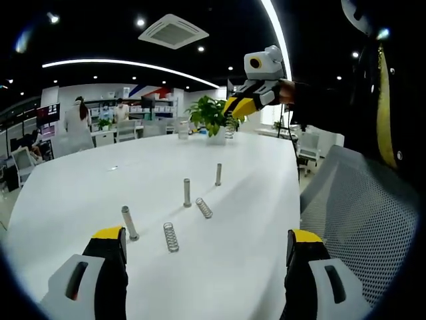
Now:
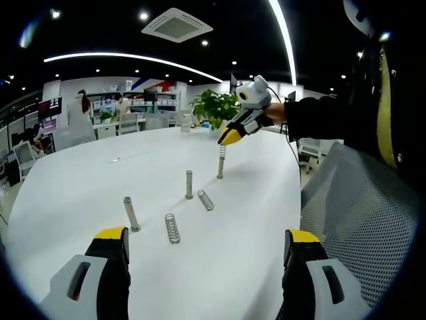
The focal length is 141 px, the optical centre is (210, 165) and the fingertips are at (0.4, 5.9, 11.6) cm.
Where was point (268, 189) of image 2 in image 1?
[267, 194]
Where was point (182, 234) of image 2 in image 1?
[180, 243]
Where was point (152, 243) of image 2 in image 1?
[151, 252]
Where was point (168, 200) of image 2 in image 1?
[166, 208]
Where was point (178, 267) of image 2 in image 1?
[177, 274]
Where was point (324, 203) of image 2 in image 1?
[325, 205]
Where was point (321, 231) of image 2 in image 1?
[321, 234]
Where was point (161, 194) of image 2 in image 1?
[159, 202]
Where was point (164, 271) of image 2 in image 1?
[163, 279]
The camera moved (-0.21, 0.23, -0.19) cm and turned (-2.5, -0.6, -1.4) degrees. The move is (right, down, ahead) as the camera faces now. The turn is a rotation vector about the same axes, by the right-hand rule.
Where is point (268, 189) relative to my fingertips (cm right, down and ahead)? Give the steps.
Match in image 1: (267, 194)
Lens distortion: small
Without the rotation = (267, 194) rotated by (2.5, 0.6, 1.4) degrees = (268, 189)
Shift in x = 268 - 268 = 0 px, too small to triangulate
Depth ≈ 33.5 cm
Right of the camera ≈ 14.7 cm
Down from the camera ≈ 5.9 cm
From the fingertips = (right, down, depth) - fingertips = (14.7, 5.9, 33.5) - (0.4, 5.9, 11.6) = (14.3, 0.0, 21.9) cm
Would closing now pinch that exact spot? no
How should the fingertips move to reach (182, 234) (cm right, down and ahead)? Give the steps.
Match in image 1: (180, 243)
Lens distortion: too large to triangulate
Depth ≈ 19.0 cm
Right of the camera ≈ -4.2 cm
Down from the camera ≈ 10.2 cm
From the fingertips = (right, down, depth) - fingertips = (-4.2, 10.2, 19.0) - (0.4, 5.9, 11.6) = (-4.6, 4.3, 7.4) cm
Would closing now pinch that exact spot? no
